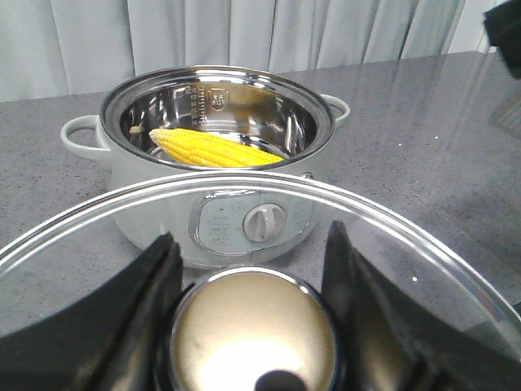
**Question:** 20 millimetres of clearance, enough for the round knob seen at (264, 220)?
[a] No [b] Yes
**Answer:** a

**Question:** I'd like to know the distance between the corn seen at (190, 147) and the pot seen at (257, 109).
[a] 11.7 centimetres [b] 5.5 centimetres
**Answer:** a

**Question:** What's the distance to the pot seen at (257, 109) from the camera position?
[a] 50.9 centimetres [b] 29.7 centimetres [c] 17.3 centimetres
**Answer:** a

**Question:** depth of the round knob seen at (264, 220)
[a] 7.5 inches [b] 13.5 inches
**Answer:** b

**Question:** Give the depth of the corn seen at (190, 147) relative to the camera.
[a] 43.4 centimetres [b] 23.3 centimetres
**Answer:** a

